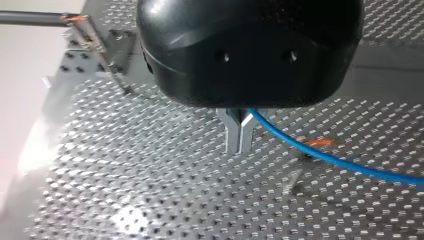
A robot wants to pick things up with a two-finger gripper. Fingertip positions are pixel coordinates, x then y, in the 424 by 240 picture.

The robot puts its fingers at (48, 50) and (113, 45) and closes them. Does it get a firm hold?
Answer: No

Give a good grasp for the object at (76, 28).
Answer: [[76, 50], [94, 16]]

